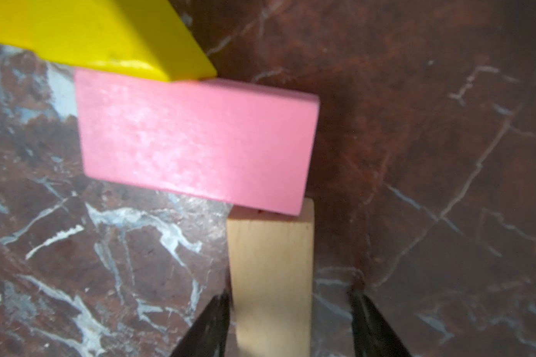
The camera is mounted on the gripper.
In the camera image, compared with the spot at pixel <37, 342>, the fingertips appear higher.
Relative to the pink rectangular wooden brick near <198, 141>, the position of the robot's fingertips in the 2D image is lower.
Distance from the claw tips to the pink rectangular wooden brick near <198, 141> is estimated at 7 cm.
